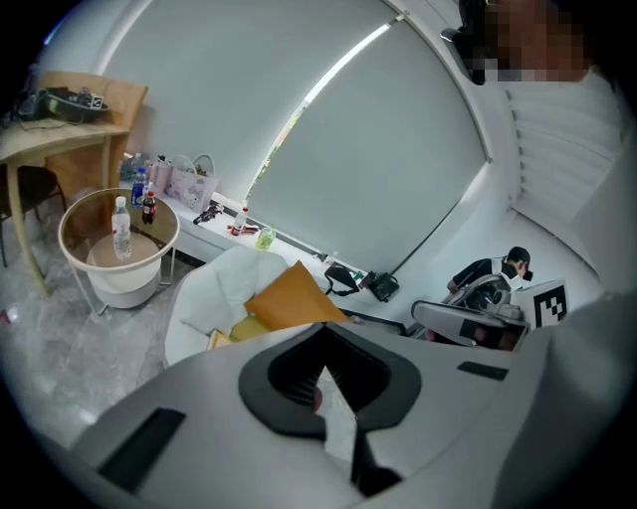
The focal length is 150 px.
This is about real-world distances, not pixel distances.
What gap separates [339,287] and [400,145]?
50.38 inches

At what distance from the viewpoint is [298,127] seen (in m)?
0.76

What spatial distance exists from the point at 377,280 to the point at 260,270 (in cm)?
134.4

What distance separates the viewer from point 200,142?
708 mm

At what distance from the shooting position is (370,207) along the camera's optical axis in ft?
3.81

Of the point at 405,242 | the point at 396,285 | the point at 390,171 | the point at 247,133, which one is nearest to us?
the point at 247,133

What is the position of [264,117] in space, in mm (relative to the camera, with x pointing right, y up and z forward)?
(-352, 844, 729)

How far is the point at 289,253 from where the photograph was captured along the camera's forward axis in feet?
3.91

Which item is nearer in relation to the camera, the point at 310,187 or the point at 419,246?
the point at 310,187

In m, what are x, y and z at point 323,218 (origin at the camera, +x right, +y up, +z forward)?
(0.029, 0.255, 1.138)

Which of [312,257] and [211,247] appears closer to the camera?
[211,247]

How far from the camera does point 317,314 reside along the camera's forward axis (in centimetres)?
76.2

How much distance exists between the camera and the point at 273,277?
0.80 meters

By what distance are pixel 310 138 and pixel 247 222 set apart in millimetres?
729

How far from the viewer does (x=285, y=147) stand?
0.82m

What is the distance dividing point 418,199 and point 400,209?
21.7cm

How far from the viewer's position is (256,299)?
676 millimetres

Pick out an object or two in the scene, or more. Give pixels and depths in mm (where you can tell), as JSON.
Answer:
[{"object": "book", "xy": [217, 338], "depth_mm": 454}, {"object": "person", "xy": [494, 273]}, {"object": "wooden desk", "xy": [62, 138]}]
